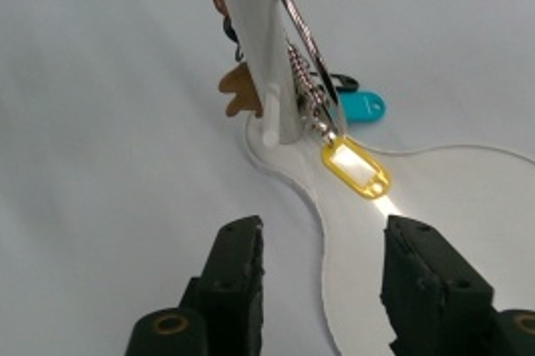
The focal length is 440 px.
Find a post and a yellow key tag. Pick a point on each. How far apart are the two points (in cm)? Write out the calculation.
Post: pixel (262, 55), depth ≈ 19.0 cm
Yellow key tag: pixel (354, 167), depth ≈ 28.0 cm
Offset in the image plane ≈ 6.6 cm
Depth offset = 28.0 - 19.0 = 9.0 cm
Distance = sqrt(offset in the image plane^2 + depth offset^2) = sqrt(6.6^2 + 9.0^2) = 11.2 cm
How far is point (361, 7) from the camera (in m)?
0.309
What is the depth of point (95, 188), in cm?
30.8
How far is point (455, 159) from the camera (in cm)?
27.4
